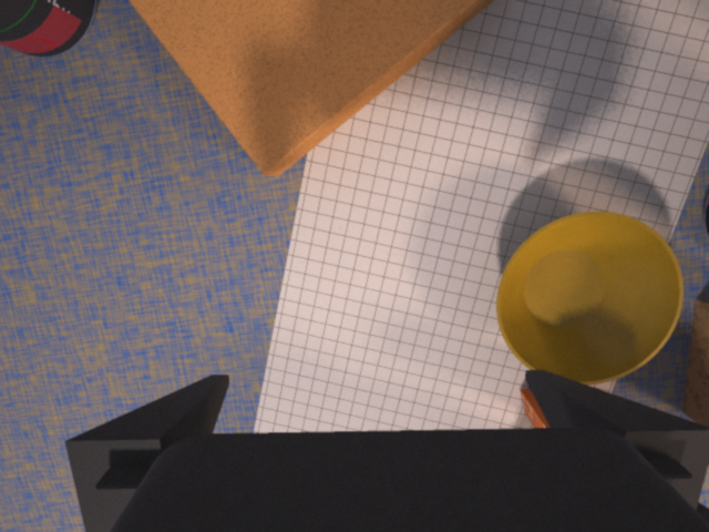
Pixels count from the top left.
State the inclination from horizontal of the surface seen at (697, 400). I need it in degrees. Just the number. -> 90
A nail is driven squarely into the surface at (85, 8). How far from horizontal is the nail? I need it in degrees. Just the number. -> 0
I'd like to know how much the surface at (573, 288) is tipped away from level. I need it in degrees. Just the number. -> 0
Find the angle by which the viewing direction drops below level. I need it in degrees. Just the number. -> 78
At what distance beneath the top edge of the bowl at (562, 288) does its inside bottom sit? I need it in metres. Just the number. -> 0.03
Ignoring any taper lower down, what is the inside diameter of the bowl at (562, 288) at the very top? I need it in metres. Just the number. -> 0.09
